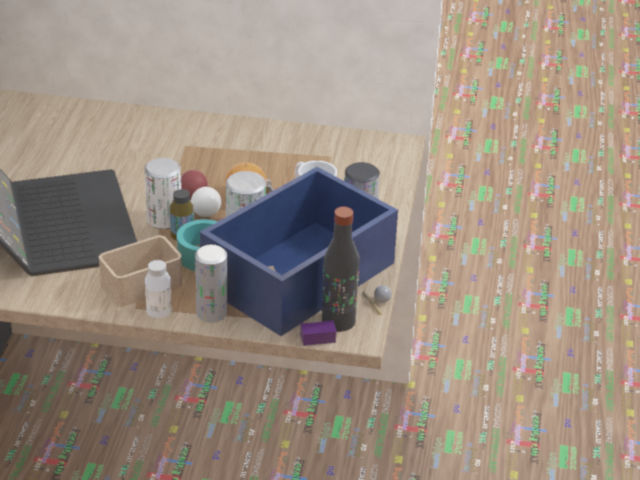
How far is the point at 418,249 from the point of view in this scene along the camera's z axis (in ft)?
10.829

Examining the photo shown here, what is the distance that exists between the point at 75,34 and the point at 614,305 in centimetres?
153.9

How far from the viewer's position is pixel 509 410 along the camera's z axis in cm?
346.2

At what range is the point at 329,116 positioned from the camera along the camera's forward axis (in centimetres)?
314.1

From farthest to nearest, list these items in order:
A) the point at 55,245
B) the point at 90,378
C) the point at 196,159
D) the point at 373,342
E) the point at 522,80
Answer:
the point at 522,80 > the point at 90,378 > the point at 196,159 > the point at 55,245 > the point at 373,342

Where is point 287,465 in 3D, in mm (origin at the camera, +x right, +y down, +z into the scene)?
(-71, 494, 3293)

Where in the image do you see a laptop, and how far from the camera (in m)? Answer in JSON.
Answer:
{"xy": [63, 221], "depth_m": 2.818}

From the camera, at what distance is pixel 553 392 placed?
11.541ft

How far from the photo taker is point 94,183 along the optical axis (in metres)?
2.927

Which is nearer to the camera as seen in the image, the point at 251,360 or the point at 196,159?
the point at 196,159

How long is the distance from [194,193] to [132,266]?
0.728 feet

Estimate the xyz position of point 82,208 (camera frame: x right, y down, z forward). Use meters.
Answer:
(-0.452, -0.060, 2.857)

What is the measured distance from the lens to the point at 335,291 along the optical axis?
254.8 cm

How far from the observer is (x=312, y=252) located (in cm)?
277.8

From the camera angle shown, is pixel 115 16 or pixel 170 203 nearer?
pixel 170 203

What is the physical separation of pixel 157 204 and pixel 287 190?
249 millimetres

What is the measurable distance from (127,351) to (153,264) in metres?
1.055

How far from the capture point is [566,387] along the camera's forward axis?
11.593 feet
